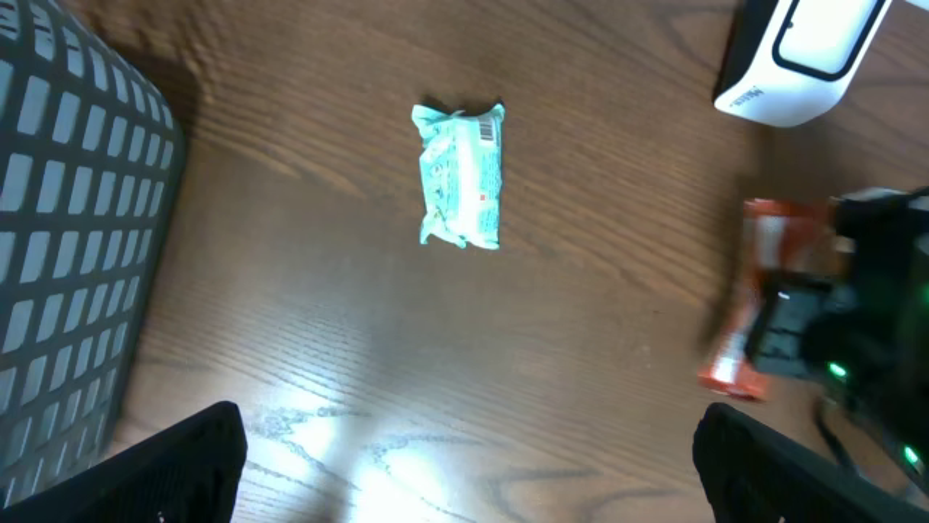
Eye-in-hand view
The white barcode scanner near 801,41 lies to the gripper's right.
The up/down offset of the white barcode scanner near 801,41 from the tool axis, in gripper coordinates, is 7 cm up.
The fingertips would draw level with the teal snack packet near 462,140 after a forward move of 32 cm.
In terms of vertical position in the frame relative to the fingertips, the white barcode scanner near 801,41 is further up.
